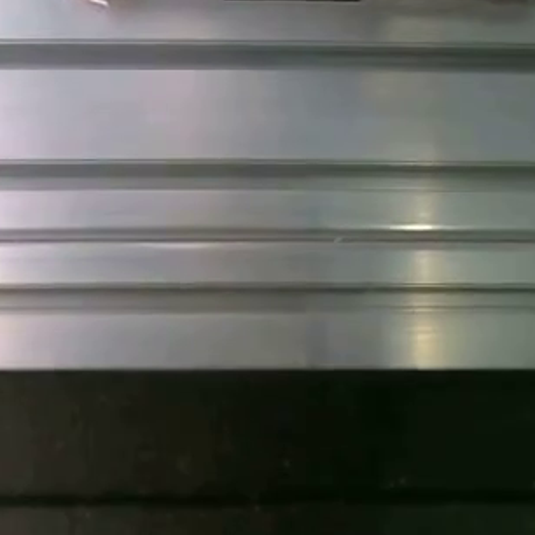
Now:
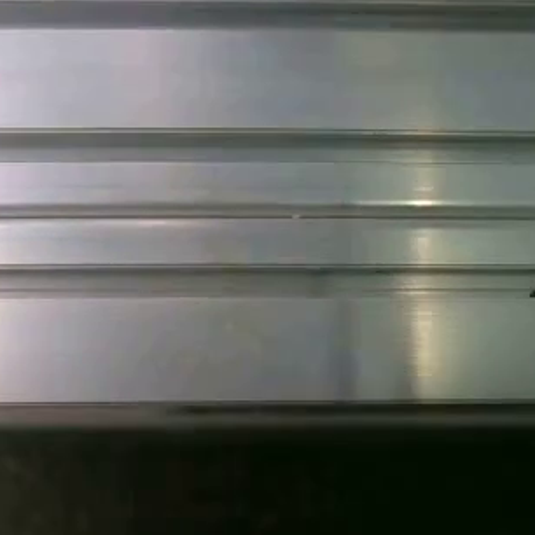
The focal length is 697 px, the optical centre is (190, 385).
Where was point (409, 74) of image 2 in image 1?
[439, 111]
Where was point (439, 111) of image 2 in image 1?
[467, 144]
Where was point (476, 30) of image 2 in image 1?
[499, 72]
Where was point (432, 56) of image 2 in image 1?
[460, 95]
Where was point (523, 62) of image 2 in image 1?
out of view
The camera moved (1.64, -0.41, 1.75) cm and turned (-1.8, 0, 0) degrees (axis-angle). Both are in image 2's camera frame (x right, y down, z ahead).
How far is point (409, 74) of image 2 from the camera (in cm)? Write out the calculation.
Match in image 1: (439, 111)
Lens distortion: small
With the camera's turn undone = (439, 111) rotated by (1.8, 0, 0) degrees = (442, 85)
Disparity in x = 442 − 409 = 33 px
Pixels from centre = 442 − 190 = 252 px
Depth = (focal length × move right − pixels from centre × move ahead) / disparity = (697 × 1.64 − 252 × 1.75) / 33 = (1143.08 − 441) / 33 = 702.08 / 33 = 21.3 cm
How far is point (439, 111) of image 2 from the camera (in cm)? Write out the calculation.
Match in image 1: (467, 144)
Lens distortion: small
With the camera's turn undone = (467, 144) rotated by (1.8, 0, 0) degrees = (470, 119)
Disparity in x = 470 − 439 = 31 px
Pixels from centre = 470 − 190 = 280 px
Depth = (focal length × move right − pixels from centre × move ahead) / disparity = (697 × 1.64 − 280 × 1.75) / 31 = (1143.08 − 490) / 31 = 653.08 / 31 = 21.1 cm
